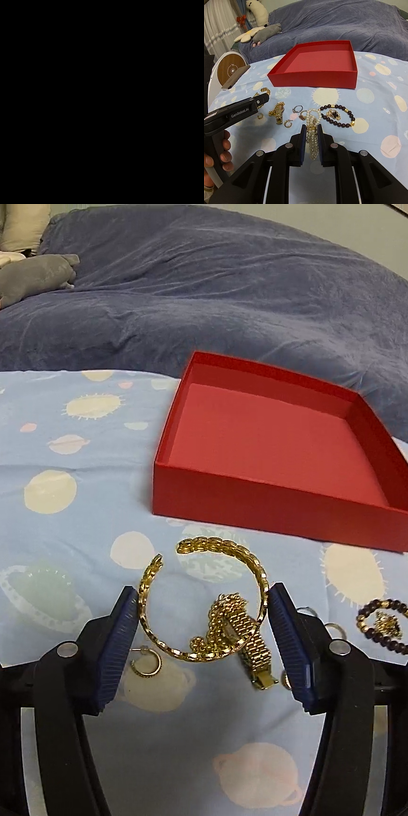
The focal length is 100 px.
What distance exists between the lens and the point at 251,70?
1.510ft

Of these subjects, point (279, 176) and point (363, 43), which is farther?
point (363, 43)

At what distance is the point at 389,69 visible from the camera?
22.5cm

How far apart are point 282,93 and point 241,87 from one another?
0.825ft

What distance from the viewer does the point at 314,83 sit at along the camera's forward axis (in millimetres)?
236

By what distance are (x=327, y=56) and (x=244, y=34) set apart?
4.689 feet

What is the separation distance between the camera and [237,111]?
0.095 m

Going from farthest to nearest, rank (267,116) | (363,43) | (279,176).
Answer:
1. (363,43)
2. (267,116)
3. (279,176)

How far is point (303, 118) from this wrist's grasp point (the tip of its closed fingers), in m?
0.065

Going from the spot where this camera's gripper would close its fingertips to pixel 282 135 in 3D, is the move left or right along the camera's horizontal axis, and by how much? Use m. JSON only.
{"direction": "left", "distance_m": 0.056}

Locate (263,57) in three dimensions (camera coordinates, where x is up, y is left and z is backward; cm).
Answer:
(52.2, 50.8, -97.3)

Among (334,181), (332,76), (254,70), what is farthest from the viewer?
(254,70)

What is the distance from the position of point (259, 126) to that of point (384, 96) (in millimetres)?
312

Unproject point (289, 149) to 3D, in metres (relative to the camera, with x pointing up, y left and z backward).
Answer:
(-0.037, 0.013, -0.069)

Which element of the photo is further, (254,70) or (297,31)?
(297,31)

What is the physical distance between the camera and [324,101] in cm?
21.2

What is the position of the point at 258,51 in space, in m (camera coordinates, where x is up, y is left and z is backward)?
(0.606, 0.575, -0.942)

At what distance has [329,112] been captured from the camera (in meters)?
0.192

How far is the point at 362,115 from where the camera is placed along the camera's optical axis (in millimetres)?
168

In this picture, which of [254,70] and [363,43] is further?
[363,43]

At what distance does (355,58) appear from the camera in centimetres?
29.7

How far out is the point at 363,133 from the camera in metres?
0.146

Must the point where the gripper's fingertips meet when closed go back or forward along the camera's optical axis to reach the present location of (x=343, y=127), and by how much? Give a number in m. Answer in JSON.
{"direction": "forward", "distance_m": 0.035}

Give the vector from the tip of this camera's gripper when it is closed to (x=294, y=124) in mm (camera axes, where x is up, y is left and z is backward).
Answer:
(-10, 33, -66)

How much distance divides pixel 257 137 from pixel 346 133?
19.0 centimetres

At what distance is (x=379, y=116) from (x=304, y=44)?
39.9 centimetres

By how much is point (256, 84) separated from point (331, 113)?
29.8 centimetres
